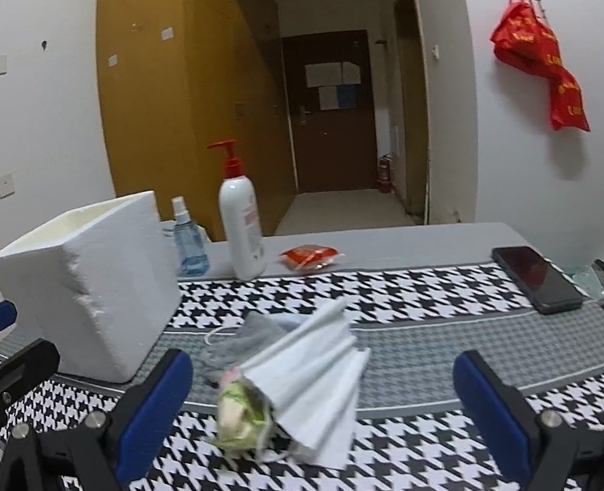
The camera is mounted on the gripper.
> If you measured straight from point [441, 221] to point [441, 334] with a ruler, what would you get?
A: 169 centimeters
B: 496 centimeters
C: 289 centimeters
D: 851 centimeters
A
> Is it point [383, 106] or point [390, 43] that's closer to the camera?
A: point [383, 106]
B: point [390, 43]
B
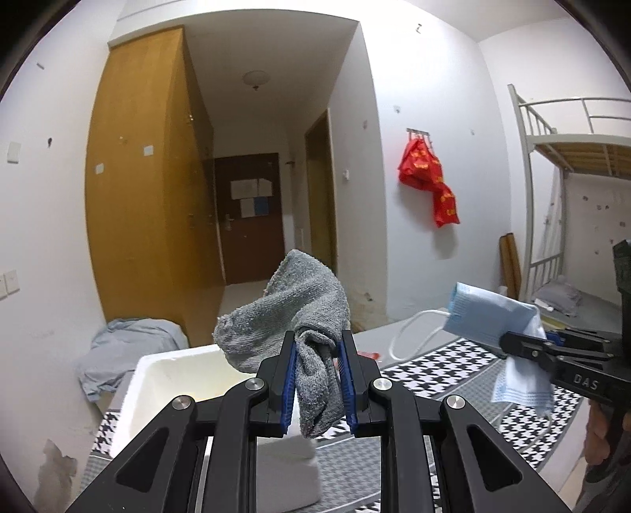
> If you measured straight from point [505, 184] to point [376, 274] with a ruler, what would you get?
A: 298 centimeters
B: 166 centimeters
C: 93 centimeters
B
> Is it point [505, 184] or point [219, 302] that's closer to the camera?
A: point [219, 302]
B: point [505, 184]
B
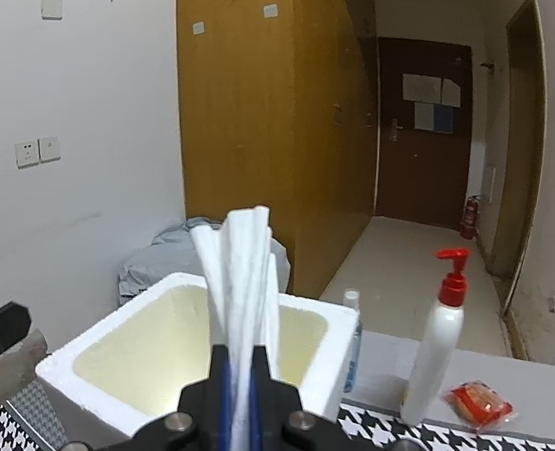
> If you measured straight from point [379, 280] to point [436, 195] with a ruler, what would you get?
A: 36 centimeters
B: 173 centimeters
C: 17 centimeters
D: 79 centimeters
B
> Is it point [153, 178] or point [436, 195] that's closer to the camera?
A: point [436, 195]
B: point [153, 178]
B
